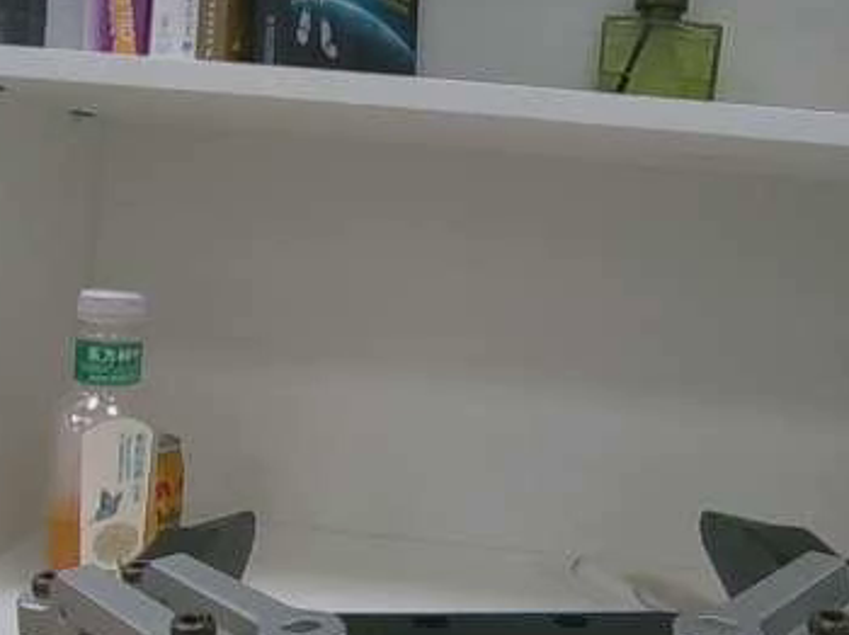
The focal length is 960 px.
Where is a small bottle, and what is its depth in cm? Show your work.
Location: (677, 61)
Opposite edges: (603, 35), (722, 44)
Size in pixels = sqrt((722 - 603)**2 + (44 - 35)**2) = 119 px
Physical size ~ 8.7 cm
Distance from the camera = focal length * physical size / size in pixels = 960 * 8.7 / 119 = 70.2 cm
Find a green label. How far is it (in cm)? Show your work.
Location: (105, 364)
Opposite edges: (76, 362), (141, 362)
Size in pixels = 141 - 76 = 65 px
Physical size ~ 3.8 cm
Distance from the camera = focal length * physical size / size in pixels = 960 * 3.8 / 65 = 56.1 cm
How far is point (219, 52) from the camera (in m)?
0.577
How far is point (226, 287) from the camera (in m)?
0.783
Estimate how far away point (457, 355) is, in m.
0.776
